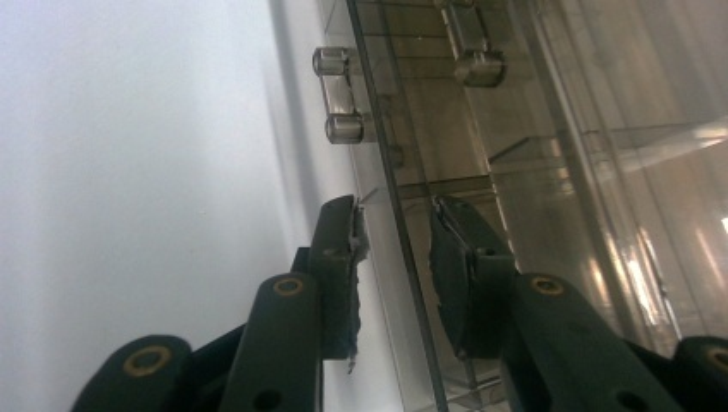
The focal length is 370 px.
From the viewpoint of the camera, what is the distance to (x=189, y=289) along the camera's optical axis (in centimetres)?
15.0

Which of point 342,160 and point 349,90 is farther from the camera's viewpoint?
point 342,160

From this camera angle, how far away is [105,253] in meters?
0.144

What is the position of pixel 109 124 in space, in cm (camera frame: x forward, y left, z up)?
(15.6, 10.7, 3.4)

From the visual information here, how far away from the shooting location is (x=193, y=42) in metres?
0.174

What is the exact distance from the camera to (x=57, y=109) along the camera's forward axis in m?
0.152

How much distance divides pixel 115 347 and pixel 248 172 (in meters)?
0.084

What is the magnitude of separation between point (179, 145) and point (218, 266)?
0.184ft

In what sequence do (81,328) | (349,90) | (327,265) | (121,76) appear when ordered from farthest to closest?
(121,76) > (81,328) > (349,90) > (327,265)

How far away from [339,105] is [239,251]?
82 millimetres

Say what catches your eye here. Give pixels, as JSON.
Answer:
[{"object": "clear box wall", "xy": [404, 258]}]

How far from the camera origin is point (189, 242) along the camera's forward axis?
154 mm

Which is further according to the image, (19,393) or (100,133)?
(100,133)

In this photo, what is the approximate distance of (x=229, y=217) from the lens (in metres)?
0.160

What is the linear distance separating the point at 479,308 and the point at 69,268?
0.491ft

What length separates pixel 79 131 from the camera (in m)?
0.152

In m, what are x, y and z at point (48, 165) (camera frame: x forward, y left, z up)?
(0.146, 0.124, 0.016)

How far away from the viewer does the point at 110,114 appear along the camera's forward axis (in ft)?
0.515
